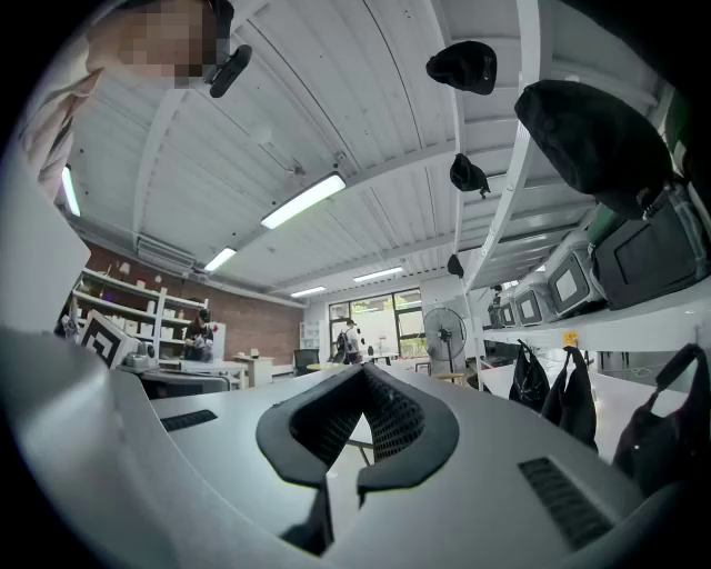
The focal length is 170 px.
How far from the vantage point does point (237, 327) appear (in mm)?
3986

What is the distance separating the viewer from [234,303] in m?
4.105

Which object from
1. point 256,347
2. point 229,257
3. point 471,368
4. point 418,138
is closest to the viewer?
point 418,138

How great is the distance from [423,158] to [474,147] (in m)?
1.053

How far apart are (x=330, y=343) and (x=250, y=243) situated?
4061 mm

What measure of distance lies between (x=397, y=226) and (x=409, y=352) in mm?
3766

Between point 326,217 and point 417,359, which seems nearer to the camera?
point 326,217

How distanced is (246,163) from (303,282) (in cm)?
326.1

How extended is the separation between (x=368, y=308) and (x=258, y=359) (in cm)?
350.2

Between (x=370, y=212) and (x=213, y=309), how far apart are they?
4.518 meters

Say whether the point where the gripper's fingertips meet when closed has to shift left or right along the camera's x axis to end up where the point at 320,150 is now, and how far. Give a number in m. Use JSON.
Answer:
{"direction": "left", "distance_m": 0.453}

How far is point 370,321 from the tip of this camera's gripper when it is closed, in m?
5.365

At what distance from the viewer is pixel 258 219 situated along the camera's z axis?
7.513 ft

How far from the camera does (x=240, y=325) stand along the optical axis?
410.5 cm

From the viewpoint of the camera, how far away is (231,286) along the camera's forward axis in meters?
3.796

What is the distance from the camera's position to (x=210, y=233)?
2.319 meters

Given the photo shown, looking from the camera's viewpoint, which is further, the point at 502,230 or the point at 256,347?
the point at 256,347

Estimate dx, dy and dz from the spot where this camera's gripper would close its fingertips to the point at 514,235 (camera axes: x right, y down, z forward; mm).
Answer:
(720, -277, 511)

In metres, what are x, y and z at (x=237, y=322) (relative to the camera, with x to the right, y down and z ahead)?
(-3.608, 1.154, 4.024)

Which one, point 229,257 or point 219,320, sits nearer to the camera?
point 229,257

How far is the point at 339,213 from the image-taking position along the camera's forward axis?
8.051 ft

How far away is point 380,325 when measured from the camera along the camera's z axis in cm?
516.1

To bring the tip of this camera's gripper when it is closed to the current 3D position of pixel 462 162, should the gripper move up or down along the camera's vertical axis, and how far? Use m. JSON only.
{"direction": "up", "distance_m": 0.554}

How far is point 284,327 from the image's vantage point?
5562 mm

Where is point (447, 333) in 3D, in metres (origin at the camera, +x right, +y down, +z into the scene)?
(1.234, 0.770, 2.286)

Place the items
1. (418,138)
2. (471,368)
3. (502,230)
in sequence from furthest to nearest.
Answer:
(471,368) → (418,138) → (502,230)

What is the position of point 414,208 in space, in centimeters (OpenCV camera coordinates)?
(80.0, -116.6, 245.5)
